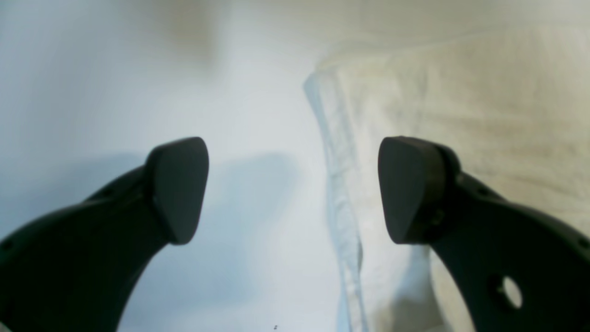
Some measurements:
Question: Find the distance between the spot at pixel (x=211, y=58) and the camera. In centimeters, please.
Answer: The camera is 18 cm from the spot at pixel (x=211, y=58).

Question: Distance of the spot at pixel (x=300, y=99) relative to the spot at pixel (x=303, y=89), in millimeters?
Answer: roughly 7 mm

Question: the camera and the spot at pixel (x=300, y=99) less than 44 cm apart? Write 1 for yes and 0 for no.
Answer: 1

